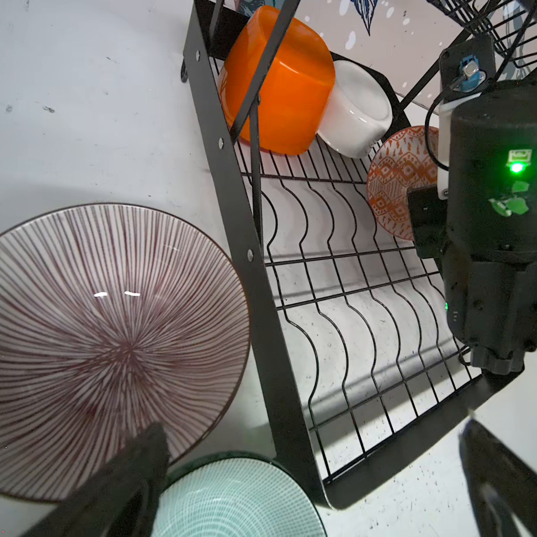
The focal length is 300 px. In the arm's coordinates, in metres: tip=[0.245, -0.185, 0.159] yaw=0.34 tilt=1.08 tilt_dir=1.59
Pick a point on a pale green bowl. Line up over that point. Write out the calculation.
Pale green bowl: at (238, 502)
Spot straight below the gripper: (221, 443)
Error right in the picture ~ 0.020 m
Error up in the picture ~ -0.027 m
Picture right, in the arm's axes = (cos(yaw), sin(yaw)) = (cos(0.34), sin(0.34)) = (0.943, 0.333)
Picture up, in the arm's axes = (-sin(yaw), cos(yaw)) = (-0.333, 0.943)
Move = error right * picture right + error up * picture up = 0.020 * (0.943, 0.333) + (-0.027) * (-0.333, 0.943) = (0.028, -0.019) m
Goal = tip + move = (0.245, -0.185) + (0.028, -0.019) = (0.273, -0.204) m
Length of the move = sqrt(0.028**2 + (-0.019)**2) = 0.034 m
Lined up before moving (within 0.02 m)? 0.034 >= 0.02, so no
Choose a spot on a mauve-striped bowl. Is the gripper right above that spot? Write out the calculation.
Mauve-striped bowl: at (80, 348)
Spot straight below the gripper: (221, 443)
Error right in the picture ~ -0.076 m
Error up in the picture ~ 0.040 m
Picture right, in the arm's axes = (cos(yaw), sin(yaw)) = (cos(0.34), sin(0.34)) = (0.943, 0.333)
Picture up, in the arm's axes = (-sin(yaw), cos(yaw)) = (-0.333, 0.943)
Move = error right * picture right + error up * picture up = -0.076 * (0.943, 0.333) + 0.040 * (-0.333, 0.943) = (-0.085, 0.012) m
Goal = tip + move = (0.245, -0.185) + (-0.085, 0.012) = (0.160, -0.173) m
Length of the move = sqrt((-0.085)**2 + 0.012**2) = 0.086 m
Lined up (within 0.02 m)? 0.086 >= 0.02, so no
